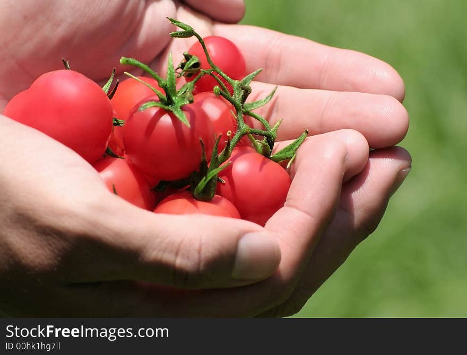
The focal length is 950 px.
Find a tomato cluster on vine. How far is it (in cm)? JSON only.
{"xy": [169, 133], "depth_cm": 29.0}
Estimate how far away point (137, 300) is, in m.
0.273
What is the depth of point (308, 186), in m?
0.294
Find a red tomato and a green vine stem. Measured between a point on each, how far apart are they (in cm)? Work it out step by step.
Red tomato: pixel (67, 112), depth ≈ 29.4 cm
Green vine stem: pixel (239, 103), depth ≈ 32.6 cm
Offset in the image plane ≈ 5.4 cm
Depth offset = 32.6 - 29.4 = 3.2 cm
Total distance = √(offset in the image plane² + depth offset²) = √(5.4² + 3.2²) = 6.3 cm
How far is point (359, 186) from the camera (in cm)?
32.4
